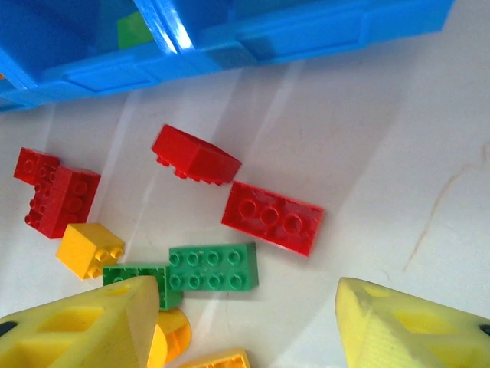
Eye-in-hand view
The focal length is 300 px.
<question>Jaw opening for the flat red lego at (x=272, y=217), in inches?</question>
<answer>1.2 in</answer>
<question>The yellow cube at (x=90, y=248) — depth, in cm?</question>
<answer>24.1 cm</answer>
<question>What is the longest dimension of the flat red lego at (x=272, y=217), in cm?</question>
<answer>6.4 cm</answer>
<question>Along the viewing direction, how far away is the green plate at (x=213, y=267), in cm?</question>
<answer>21.2 cm</answer>
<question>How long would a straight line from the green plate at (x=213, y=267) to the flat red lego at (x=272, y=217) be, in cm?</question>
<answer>5.6 cm</answer>
